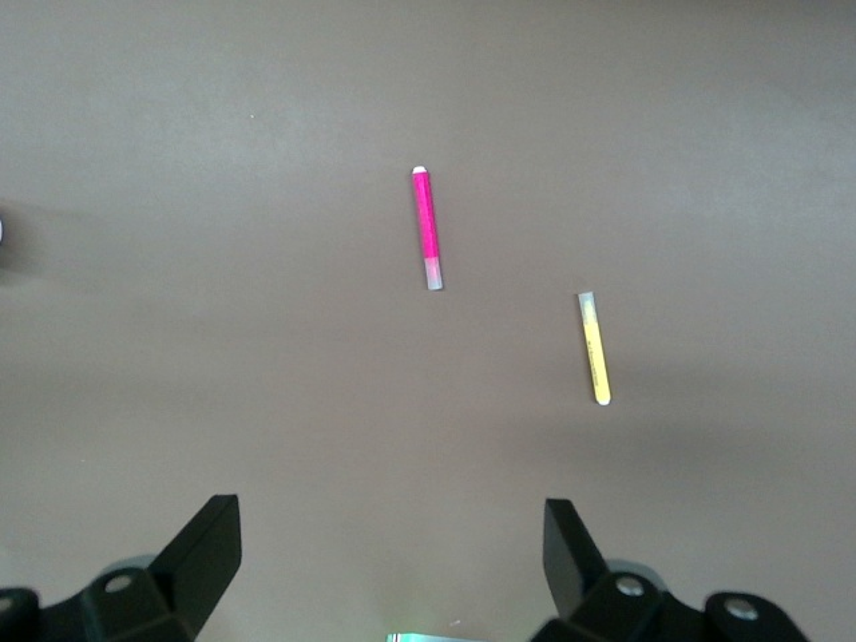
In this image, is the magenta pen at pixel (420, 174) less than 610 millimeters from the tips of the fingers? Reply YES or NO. YES.
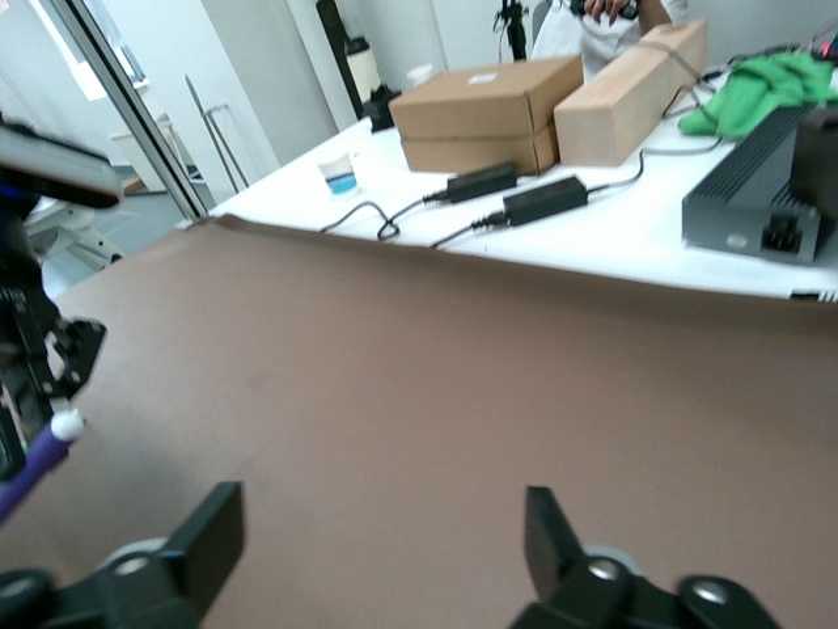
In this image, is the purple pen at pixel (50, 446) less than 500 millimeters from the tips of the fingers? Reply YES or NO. YES.
